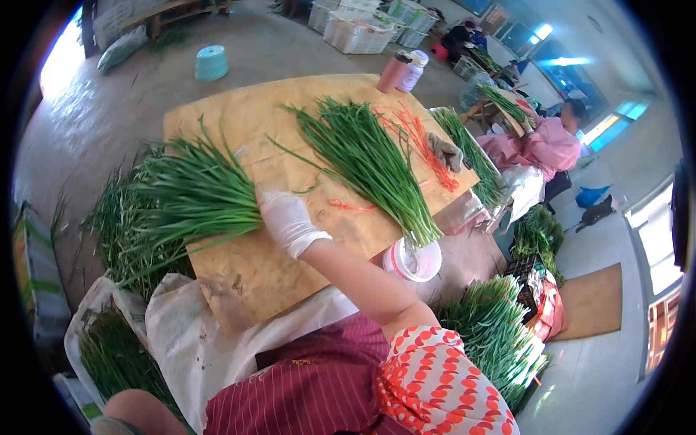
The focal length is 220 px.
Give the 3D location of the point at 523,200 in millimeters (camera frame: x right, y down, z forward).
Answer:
(1026, -95, 1023)

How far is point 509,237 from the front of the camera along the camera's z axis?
4.757 feet

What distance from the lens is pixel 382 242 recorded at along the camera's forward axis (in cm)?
48.4

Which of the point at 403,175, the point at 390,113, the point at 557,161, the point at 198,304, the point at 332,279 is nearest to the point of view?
the point at 332,279

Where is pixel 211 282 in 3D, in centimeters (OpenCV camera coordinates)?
(-24.7, 11.8, 32.7)

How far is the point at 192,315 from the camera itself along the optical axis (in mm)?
342

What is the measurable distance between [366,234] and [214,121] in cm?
47.7

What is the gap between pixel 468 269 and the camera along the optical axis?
1.14m

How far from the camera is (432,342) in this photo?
0.699 feet

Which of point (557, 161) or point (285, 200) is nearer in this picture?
point (285, 200)

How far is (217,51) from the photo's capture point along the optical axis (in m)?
1.01

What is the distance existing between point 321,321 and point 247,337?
0.14m

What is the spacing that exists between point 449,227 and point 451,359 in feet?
2.99

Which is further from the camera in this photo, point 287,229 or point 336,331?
point 336,331

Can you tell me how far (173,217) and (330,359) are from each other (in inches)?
14.82

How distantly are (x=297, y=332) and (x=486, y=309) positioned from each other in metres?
0.86

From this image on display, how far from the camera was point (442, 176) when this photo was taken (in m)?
0.64

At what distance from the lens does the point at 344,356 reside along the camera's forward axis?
319 mm

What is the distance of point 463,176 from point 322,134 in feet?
1.54

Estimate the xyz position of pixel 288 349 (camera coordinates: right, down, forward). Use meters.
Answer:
(-0.107, 0.230, 0.326)

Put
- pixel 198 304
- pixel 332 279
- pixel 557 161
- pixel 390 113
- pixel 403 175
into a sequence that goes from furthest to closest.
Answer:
1. pixel 557 161
2. pixel 390 113
3. pixel 403 175
4. pixel 198 304
5. pixel 332 279

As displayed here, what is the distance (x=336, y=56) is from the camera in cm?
168.6
